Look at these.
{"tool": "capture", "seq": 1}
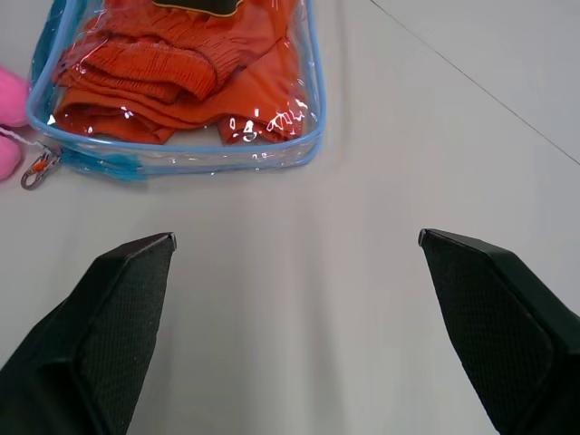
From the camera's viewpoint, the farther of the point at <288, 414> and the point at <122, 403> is the point at <288, 414>.
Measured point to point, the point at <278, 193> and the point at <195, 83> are nine centimetres apart.
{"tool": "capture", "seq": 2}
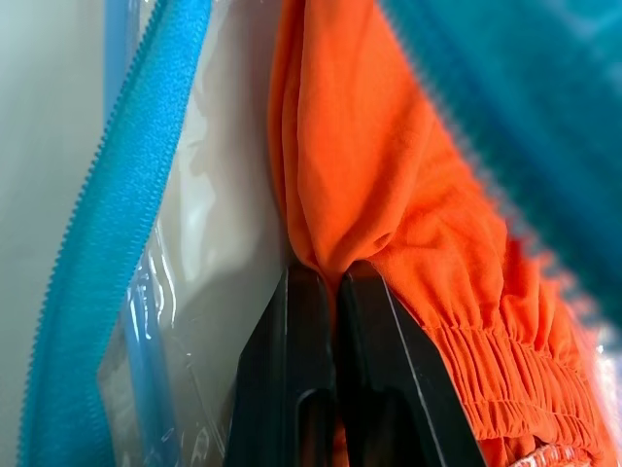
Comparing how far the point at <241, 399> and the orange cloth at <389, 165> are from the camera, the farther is the orange cloth at <389, 165>.
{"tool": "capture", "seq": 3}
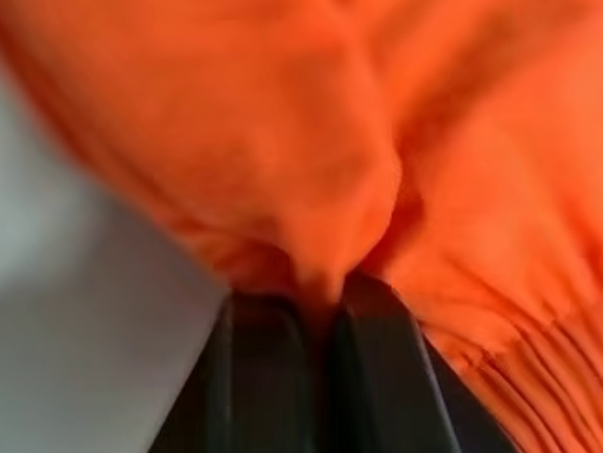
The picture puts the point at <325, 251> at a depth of eight centimetres.
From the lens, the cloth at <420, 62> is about ten centimetres away.
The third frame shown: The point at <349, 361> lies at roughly seven centimetres from the camera.
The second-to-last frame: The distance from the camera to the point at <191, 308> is eight centimetres.
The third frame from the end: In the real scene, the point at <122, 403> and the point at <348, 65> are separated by thirty-one centimetres, point to point.
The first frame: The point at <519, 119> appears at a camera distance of thirty centimetres.
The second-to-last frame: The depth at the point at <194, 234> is eight centimetres.
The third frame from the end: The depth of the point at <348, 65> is thirty-two centimetres.
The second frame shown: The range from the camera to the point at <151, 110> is eight centimetres.
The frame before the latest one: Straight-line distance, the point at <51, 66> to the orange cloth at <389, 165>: eight centimetres.
